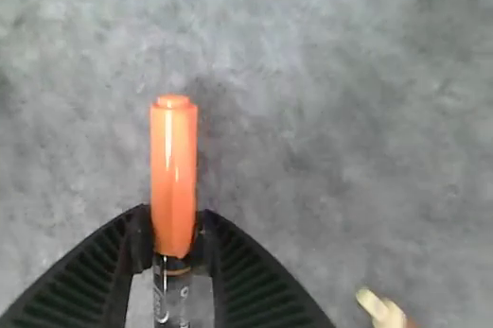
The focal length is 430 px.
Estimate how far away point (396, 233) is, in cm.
13.8
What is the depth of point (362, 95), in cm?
12.6
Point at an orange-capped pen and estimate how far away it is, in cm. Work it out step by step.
Position in the image: (172, 166)
Endpoints: (173, 94), (173, 256)
Size in the image = 256 - 94 = 162 px
Actual size ≈ 4.3 cm
Distance from the camera = focal length × actual size / size in the image = 430 × 4.3 / 162 = 11.4 cm
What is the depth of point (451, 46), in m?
0.124
